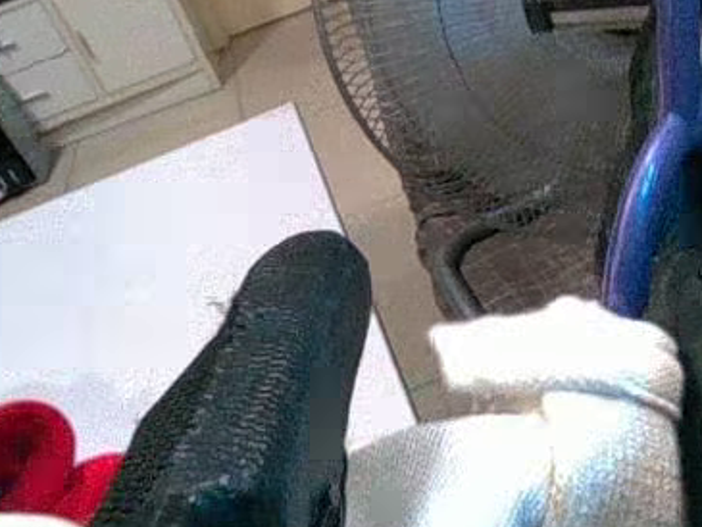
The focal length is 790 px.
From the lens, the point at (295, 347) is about 7.5 cm away.
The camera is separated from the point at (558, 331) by 8.5 cm.
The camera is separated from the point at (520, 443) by 8.0 cm.
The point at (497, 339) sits 8.8 cm from the camera.
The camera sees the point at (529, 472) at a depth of 7.7 cm.
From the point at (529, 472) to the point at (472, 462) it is 0.6 cm.
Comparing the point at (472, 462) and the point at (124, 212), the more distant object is the point at (124, 212).
